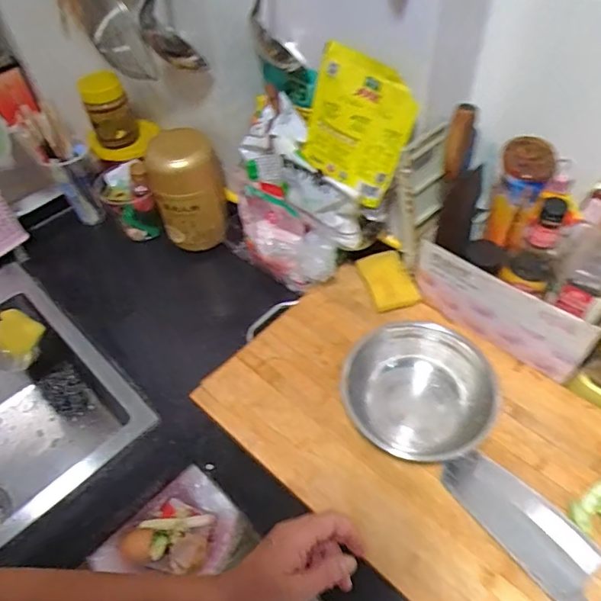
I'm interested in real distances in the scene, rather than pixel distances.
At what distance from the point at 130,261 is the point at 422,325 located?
0.554m

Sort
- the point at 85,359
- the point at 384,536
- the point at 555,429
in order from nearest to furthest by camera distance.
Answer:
1. the point at 384,536
2. the point at 555,429
3. the point at 85,359

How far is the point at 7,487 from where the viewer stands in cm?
83.0

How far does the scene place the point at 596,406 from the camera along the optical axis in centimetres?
64.3

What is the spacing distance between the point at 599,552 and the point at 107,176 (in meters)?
0.857

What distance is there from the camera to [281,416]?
0.651 metres

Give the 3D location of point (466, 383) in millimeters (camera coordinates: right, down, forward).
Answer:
(198, 99, 597)

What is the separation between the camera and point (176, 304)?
0.919 metres

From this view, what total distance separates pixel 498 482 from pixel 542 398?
134 millimetres

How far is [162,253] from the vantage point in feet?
2.897

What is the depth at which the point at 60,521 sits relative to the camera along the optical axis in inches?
24.02

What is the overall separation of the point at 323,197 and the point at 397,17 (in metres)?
0.225

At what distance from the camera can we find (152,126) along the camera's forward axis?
0.830 m

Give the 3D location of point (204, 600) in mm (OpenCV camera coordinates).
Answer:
(-77, 240, 400)

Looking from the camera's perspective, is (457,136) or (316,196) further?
(316,196)

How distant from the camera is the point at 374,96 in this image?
2.012 ft

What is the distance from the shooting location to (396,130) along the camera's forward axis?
0.616 meters

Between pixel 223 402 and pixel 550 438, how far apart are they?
41.3 cm

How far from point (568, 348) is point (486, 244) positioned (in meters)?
0.167

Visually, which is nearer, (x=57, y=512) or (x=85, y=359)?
(x=57, y=512)

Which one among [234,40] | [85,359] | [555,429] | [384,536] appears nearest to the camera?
[384,536]

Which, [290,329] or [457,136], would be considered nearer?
[457,136]

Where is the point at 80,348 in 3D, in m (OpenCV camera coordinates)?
(-0.336, 0.074, 0.765)
